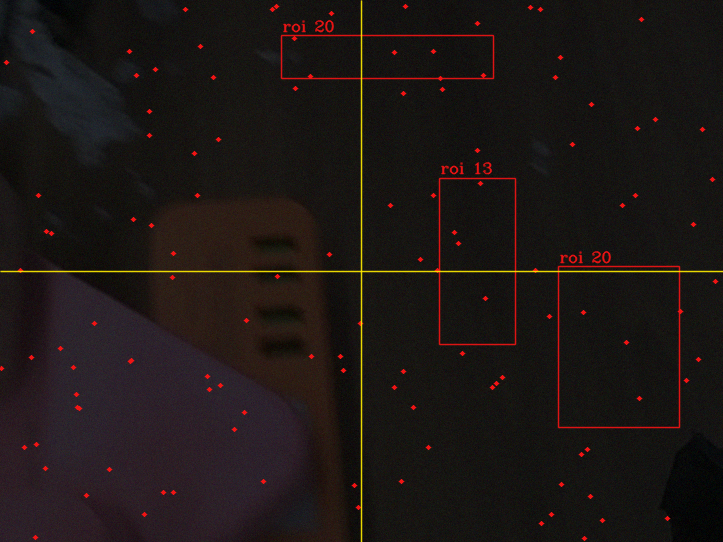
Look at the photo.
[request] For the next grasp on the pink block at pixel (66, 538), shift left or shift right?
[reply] Left.
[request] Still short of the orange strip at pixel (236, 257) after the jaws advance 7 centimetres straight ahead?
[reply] Yes.
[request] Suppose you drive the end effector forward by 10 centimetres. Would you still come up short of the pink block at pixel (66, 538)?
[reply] No.
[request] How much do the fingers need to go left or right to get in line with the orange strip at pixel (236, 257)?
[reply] Left: 0.9 centimetres.
